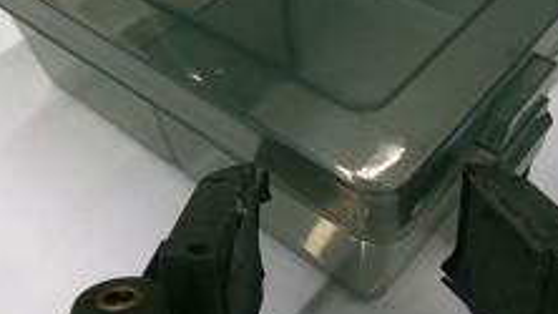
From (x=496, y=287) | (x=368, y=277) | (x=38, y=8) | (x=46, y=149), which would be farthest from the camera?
(x=46, y=149)

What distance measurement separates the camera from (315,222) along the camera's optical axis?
0.101m

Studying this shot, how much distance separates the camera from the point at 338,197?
0.312 feet

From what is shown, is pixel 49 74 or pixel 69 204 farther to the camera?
pixel 49 74

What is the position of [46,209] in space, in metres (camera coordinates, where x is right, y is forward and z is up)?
(-0.062, 0.151, -0.015)

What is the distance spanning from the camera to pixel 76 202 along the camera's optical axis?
152 millimetres

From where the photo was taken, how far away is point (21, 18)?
6.04 inches

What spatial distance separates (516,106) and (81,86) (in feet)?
0.389

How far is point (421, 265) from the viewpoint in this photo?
0.127 meters

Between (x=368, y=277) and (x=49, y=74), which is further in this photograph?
(x=49, y=74)

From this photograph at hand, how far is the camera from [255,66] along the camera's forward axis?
0.112m

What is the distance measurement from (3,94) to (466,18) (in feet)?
0.475

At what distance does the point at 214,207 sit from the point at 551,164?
0.335ft

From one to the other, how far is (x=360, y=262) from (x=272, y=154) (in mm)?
26

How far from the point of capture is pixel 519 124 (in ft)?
0.325

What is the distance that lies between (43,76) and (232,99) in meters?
0.110

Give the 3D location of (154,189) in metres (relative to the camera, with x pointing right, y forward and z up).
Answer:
(-0.033, 0.152, -0.009)

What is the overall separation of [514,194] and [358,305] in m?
0.052

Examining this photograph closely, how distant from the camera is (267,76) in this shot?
0.358 feet

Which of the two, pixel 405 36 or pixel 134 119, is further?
pixel 134 119

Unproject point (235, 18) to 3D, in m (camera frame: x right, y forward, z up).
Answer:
(-0.009, 0.123, 0.030)

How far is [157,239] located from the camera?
14.1 centimetres

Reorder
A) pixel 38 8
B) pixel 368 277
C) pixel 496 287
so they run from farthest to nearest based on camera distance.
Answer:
1. pixel 38 8
2. pixel 368 277
3. pixel 496 287
